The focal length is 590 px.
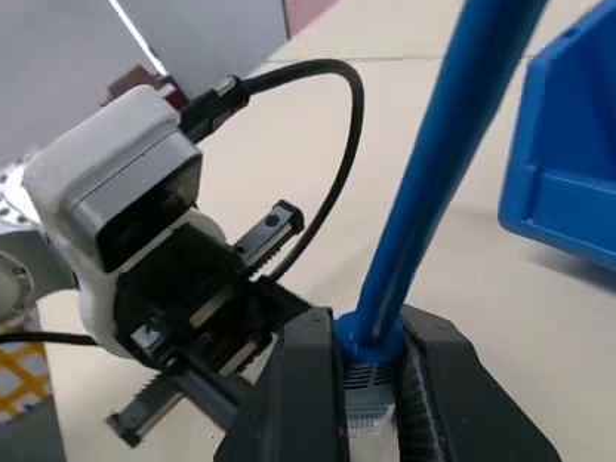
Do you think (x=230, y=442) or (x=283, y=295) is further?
(x=283, y=295)

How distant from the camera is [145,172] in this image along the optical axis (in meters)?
0.16

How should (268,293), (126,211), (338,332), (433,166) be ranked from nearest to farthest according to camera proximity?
(433,166) < (338,332) < (126,211) < (268,293)

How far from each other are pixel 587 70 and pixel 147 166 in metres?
0.16

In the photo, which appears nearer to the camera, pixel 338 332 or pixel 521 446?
pixel 521 446

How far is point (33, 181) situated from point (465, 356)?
0.415ft

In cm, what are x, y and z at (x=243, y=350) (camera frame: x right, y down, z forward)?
(-2.4, 4.4, 21.5)

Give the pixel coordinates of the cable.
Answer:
(356, 113)

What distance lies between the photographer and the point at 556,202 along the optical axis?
0.690 feet

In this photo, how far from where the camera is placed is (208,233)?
221 mm

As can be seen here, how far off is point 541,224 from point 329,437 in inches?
6.95

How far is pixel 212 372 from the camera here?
19.4cm

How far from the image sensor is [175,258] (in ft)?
0.66

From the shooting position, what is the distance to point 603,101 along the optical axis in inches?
8.73

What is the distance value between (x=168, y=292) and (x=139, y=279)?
1.1 centimetres

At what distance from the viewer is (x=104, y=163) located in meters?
0.16

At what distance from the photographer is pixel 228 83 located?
210 mm

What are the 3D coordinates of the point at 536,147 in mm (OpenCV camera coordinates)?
(83, -30, 216)
